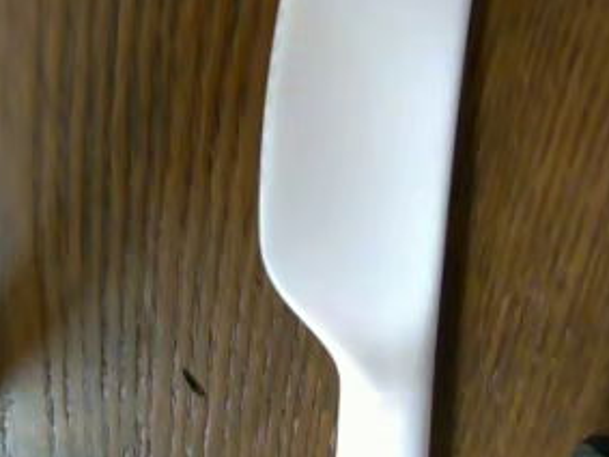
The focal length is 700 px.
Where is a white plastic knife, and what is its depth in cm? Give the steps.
Pixel: (364, 67)
Opposite edges: (260, 215), (442, 231)
Size in the image = sqrt((442 - 260)^2 + (231 - 215)^2) = 183 px
Physical size: about 2.2 cm
Depth = focal length * physical size / size in the image = 700 * 2.2 / 183 = 8.4 cm
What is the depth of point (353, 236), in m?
0.085
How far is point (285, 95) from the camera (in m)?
0.080
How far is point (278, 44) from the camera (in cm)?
7.8
